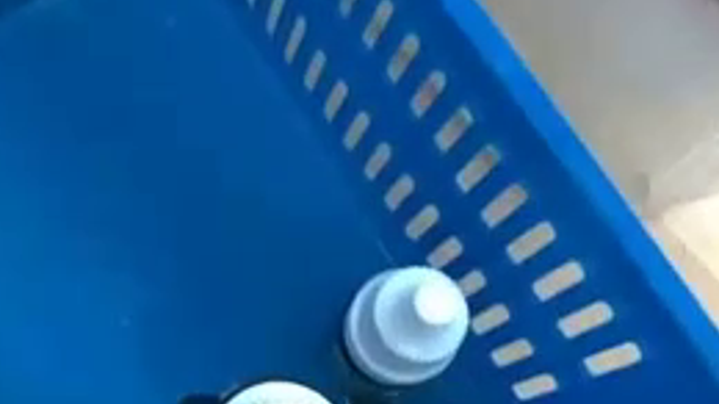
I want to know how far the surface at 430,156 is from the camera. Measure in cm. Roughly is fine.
15cm
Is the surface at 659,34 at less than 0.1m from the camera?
nope
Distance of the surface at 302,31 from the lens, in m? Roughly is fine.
0.17m
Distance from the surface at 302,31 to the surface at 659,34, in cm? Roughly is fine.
8cm
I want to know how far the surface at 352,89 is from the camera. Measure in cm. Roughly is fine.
16cm
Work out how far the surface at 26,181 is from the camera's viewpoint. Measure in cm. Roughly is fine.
17cm
